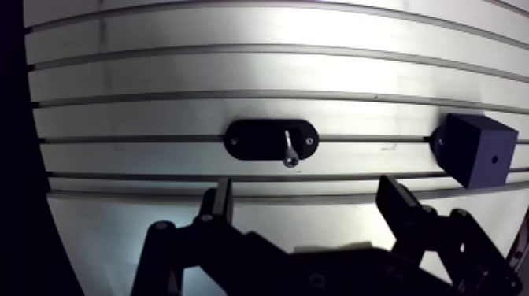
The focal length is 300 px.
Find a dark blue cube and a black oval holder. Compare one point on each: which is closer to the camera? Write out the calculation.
Dark blue cube: at (475, 149), depth ≈ 27.6 cm
Black oval holder: at (260, 140), depth ≈ 32.3 cm
Depths: 27.6 < 32.3
Closer to the camera: dark blue cube
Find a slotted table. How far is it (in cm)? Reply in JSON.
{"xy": [235, 70], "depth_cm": 31.2}
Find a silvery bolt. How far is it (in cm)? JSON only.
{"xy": [290, 149], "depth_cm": 29.7}
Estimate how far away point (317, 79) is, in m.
0.316
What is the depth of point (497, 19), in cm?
28.0
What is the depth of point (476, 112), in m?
0.328
